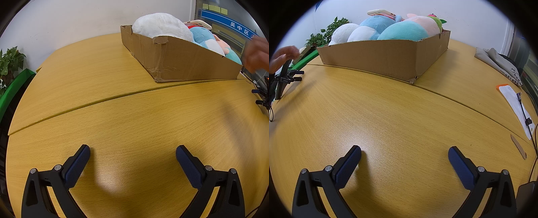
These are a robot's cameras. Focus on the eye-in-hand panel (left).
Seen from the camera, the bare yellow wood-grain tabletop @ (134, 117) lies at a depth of 6 inches.
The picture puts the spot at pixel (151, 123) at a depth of 5 inches.
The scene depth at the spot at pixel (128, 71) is 8 inches.
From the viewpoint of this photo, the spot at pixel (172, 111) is 6 inches away.
